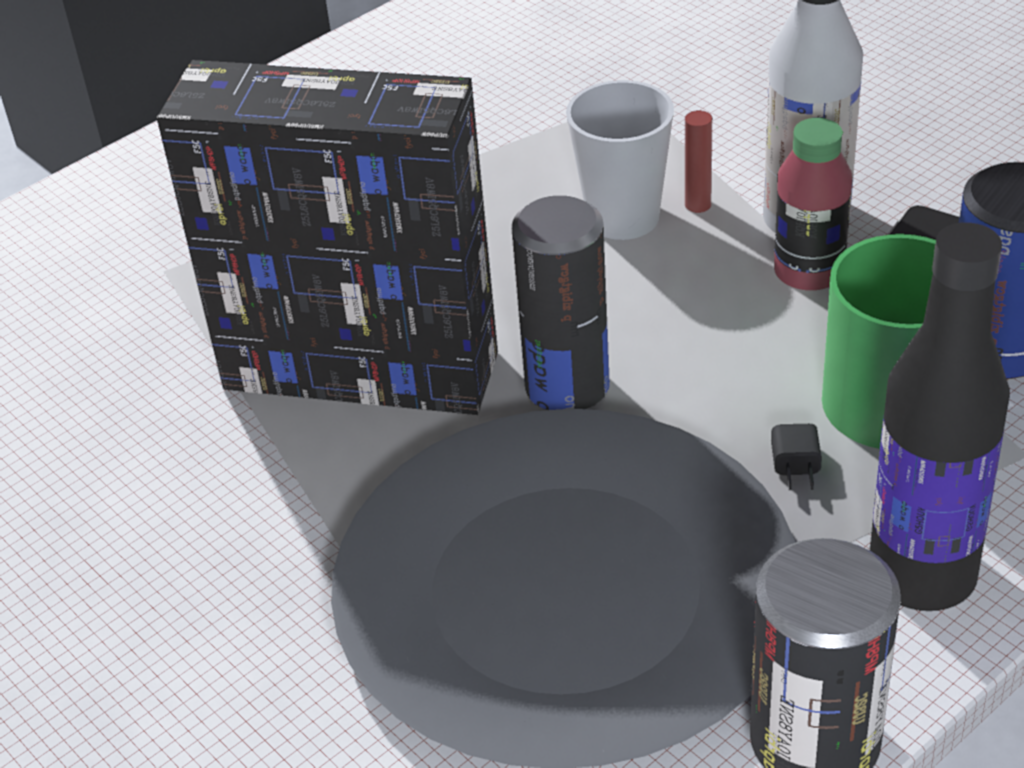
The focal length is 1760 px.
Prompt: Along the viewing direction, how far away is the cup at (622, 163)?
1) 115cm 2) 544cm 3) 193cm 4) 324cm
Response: 1

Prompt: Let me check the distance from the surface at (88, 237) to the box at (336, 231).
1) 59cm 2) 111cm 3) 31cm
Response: 3

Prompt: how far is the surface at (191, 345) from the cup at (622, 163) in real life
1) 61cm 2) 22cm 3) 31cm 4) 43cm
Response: 3

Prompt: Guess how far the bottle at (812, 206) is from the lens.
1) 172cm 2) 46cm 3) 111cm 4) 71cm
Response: 3

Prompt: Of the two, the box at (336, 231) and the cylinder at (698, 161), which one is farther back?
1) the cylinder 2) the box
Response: 1

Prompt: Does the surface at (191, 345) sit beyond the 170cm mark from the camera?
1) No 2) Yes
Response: 1

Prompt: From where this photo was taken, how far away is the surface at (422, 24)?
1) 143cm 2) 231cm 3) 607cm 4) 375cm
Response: 1

